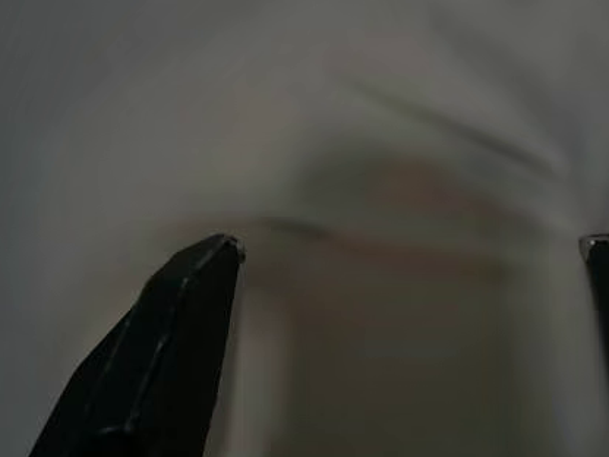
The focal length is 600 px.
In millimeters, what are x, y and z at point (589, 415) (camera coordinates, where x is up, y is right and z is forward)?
(-32, 48, 99)

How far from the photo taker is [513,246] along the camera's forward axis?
4.38 inches

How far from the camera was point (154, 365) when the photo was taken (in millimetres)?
78

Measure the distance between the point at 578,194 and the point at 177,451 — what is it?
0.080 meters

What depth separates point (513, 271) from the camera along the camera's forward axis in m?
0.111

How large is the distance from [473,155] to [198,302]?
58 mm

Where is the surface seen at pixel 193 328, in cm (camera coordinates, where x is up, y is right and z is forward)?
(-1.4, -1.6, 9.0)

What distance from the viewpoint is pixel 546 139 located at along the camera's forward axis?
4.28 inches

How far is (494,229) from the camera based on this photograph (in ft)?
0.368

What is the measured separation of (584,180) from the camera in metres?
0.107

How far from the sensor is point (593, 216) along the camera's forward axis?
10.6 centimetres

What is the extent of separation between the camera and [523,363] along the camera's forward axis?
10.7 centimetres

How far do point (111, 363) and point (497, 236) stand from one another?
71mm

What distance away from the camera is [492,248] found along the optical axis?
0.112 meters

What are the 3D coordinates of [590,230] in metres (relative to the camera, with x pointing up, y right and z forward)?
(-0.001, 0.053, 0.106)
